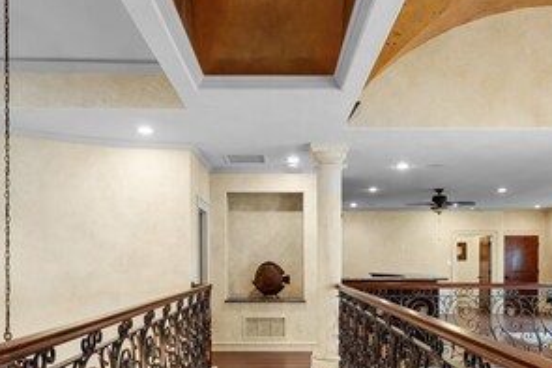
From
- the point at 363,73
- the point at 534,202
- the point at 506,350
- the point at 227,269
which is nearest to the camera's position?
the point at 506,350

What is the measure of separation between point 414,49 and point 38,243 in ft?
14.4

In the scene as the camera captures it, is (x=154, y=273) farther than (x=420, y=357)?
Yes

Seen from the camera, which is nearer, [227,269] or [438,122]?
[438,122]

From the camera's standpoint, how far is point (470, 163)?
678 cm

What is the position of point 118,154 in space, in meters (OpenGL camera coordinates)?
(-1.80, 0.32, -5.85)

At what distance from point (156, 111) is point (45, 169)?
191 cm

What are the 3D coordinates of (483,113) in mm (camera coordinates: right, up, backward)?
(1970, 653, -4835)

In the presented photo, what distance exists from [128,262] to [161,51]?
10.8 ft

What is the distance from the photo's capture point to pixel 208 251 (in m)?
7.28

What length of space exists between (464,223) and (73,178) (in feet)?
34.2

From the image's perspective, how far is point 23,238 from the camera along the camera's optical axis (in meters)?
5.41

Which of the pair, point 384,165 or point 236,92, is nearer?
point 236,92

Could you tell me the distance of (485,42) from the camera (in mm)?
4864

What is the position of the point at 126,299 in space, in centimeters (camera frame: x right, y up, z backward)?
(-171, -134, -568)

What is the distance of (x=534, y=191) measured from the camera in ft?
31.9

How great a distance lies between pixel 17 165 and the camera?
541 cm

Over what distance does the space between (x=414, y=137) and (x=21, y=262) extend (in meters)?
4.38

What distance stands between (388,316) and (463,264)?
11.0 meters

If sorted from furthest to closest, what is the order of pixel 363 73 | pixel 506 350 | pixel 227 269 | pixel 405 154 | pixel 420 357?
pixel 227 269 > pixel 405 154 > pixel 363 73 > pixel 420 357 > pixel 506 350

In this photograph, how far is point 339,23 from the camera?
3.39 metres

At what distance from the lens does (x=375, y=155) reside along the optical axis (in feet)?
20.7

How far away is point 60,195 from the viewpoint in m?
5.64
